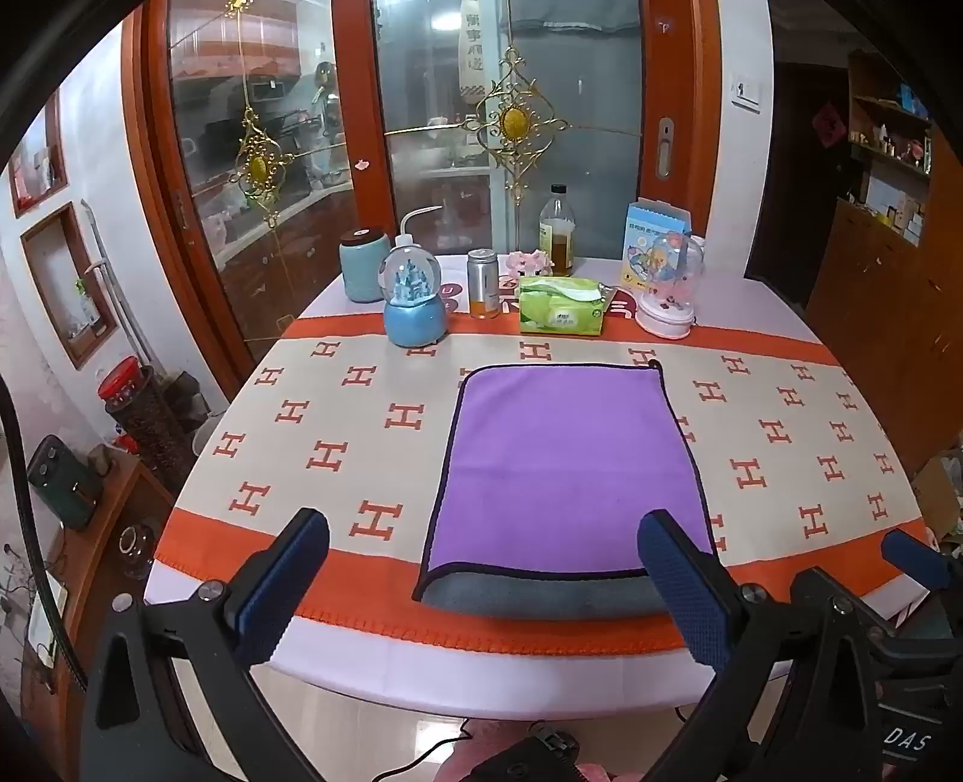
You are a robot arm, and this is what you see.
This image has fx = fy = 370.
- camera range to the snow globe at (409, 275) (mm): 519
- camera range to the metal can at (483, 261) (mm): 566
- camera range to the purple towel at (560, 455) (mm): 404
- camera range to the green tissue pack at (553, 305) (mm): 547
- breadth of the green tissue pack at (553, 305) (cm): 13
